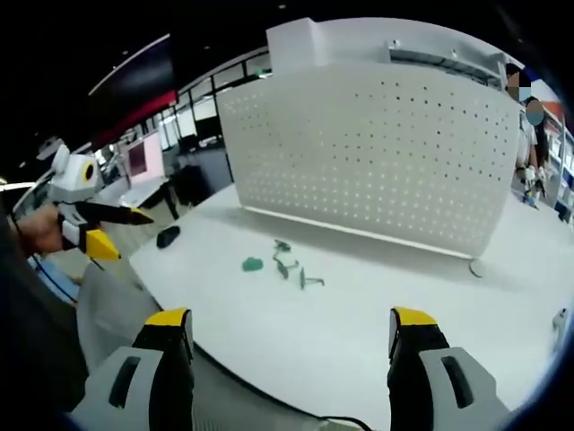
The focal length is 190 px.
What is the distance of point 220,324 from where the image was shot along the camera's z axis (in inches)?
10.91

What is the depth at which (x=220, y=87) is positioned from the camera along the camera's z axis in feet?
11.359

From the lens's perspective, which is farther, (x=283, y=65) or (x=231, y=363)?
(x=283, y=65)

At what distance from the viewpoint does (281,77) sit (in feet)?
1.031

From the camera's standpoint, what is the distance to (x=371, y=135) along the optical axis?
30.5 centimetres

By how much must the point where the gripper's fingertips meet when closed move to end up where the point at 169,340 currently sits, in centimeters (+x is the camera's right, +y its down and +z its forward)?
(-6.7, 0.0, -6.5)

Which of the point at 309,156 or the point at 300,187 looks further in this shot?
the point at 300,187

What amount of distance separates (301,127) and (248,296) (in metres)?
0.353

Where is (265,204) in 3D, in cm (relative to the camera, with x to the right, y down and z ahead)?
(-7.2, -5.3, 54.8)

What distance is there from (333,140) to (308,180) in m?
0.115

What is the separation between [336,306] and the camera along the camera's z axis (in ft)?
0.944

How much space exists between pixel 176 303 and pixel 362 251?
410 millimetres

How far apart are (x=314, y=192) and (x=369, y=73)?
29.3cm

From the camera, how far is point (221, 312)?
0.298 meters

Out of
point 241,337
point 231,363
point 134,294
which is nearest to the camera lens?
point 231,363

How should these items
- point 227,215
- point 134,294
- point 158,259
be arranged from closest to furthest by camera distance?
point 134,294 < point 158,259 < point 227,215

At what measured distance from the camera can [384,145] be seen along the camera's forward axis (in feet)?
0.984

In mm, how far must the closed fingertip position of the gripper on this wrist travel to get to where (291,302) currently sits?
198

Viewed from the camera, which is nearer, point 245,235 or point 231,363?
point 231,363

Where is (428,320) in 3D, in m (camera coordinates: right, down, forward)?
(0.073, 0.052, 0.071)

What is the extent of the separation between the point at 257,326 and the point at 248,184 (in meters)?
0.393

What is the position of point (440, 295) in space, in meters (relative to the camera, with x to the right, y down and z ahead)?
(0.277, 0.135, 0.251)

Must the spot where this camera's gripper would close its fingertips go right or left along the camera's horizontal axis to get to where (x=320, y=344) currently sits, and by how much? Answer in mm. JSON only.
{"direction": "right", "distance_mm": 33}

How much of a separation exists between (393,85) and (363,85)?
0.055 m

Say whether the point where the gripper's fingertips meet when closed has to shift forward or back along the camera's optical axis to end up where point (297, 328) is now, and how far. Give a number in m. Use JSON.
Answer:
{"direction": "forward", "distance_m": 0.137}

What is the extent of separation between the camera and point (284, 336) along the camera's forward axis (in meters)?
0.254

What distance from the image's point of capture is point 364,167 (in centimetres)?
34.5
